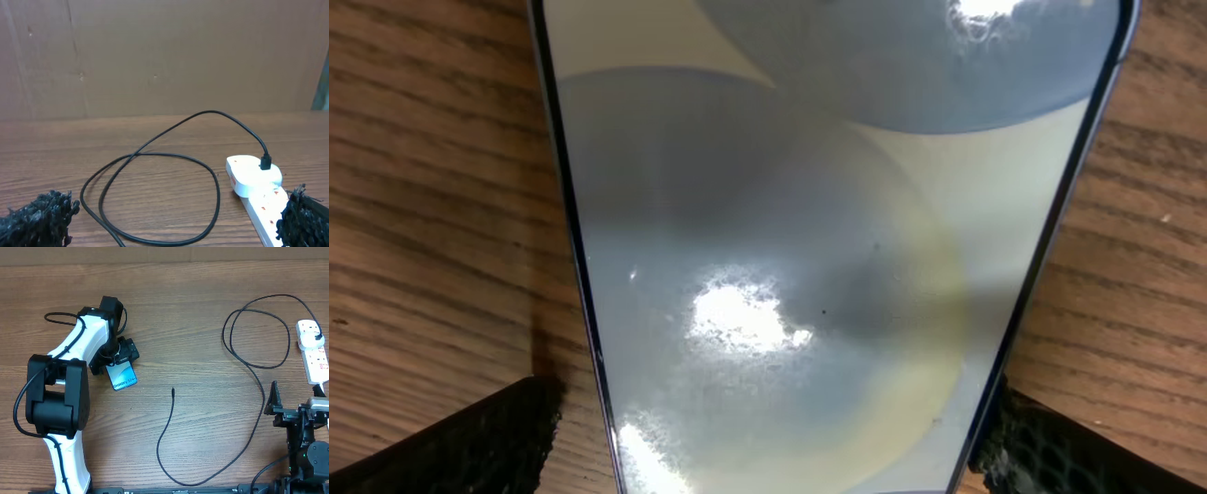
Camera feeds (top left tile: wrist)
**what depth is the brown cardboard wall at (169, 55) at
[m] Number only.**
0.575

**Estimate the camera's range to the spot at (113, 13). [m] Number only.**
0.532

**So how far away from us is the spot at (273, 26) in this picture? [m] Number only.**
0.551

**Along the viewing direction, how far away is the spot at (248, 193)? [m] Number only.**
0.304

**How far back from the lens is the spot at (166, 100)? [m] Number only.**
0.624

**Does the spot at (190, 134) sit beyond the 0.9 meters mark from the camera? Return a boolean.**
false

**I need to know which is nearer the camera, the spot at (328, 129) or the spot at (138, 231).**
spot at (138, 231)

